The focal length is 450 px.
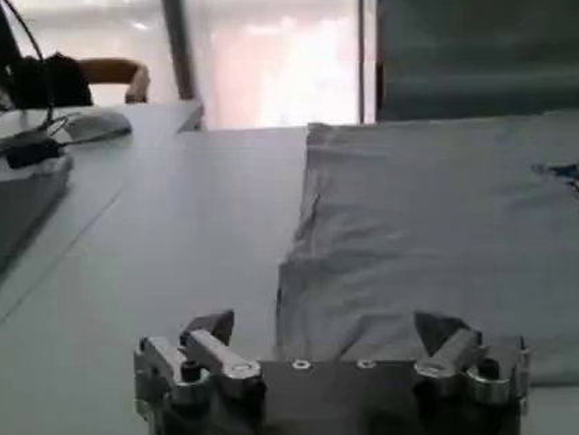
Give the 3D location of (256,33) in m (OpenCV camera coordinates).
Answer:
(-0.123, -0.692, 1.678)

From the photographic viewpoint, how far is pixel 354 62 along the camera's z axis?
1668 millimetres

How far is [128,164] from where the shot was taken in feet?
1.97

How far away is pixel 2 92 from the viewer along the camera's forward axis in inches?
57.90

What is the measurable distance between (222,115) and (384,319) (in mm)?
1658

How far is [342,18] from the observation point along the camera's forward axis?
1605 mm

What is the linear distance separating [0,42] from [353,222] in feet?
2.60

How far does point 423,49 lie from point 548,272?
126.1cm

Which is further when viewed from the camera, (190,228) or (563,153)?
(563,153)

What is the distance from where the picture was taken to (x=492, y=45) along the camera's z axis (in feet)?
4.65

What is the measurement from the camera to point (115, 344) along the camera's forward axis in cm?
30.3

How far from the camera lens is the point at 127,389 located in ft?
0.88

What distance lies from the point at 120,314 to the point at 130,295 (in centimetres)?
2.1

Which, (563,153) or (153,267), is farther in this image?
(563,153)

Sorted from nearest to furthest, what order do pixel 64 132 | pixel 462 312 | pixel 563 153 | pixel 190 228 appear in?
pixel 462 312, pixel 190 228, pixel 563 153, pixel 64 132

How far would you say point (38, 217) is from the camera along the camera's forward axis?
1.543 ft

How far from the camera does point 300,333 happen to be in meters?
0.29

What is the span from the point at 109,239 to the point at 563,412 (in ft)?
1.24

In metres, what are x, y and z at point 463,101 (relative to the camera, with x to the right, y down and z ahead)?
(0.582, -0.387, 1.480)

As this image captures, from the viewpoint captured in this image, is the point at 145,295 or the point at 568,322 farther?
the point at 145,295

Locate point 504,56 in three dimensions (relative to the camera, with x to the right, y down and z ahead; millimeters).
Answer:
(627, -468, 1282)

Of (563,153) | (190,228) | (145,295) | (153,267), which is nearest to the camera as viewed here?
(145,295)

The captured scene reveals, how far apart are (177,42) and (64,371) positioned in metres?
1.65
